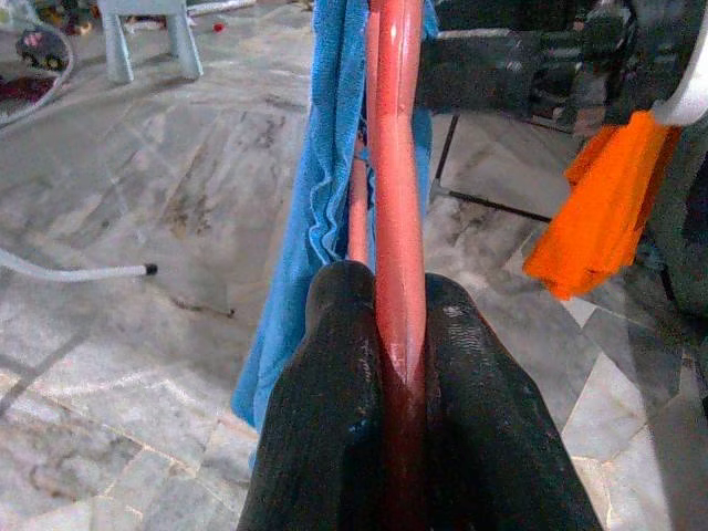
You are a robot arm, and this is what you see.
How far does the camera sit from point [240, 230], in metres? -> 1.166 metres.
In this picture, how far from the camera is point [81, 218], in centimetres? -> 111.1 centimetres.
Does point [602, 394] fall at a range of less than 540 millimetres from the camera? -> No.
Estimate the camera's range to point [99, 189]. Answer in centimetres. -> 119.8 centimetres.
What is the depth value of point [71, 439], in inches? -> 29.9 inches.
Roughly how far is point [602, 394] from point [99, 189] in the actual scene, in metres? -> 1.325 metres.
